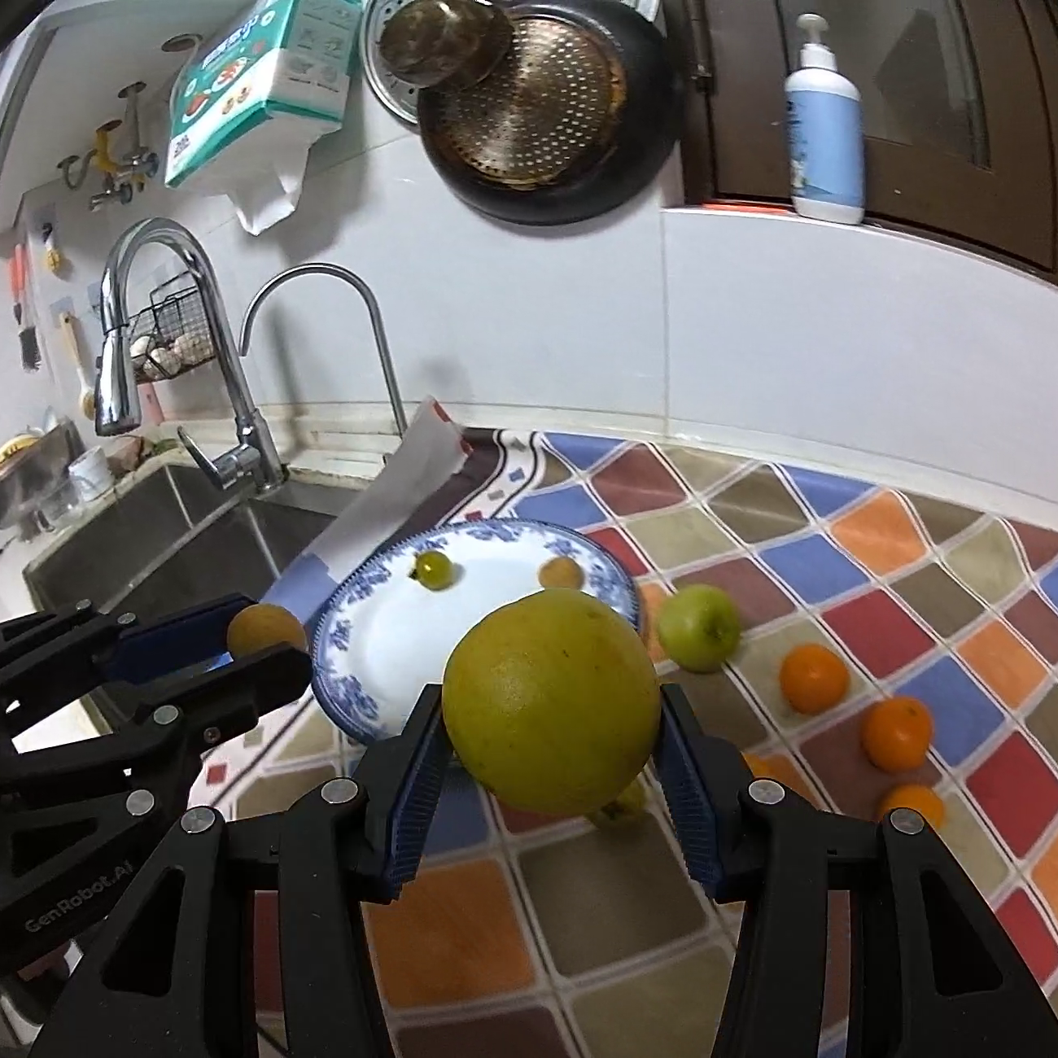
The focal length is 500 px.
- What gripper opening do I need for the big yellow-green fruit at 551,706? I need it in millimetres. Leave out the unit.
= 46
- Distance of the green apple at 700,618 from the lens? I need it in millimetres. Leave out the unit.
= 262
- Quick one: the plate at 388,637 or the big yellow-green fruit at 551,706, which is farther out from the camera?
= plate
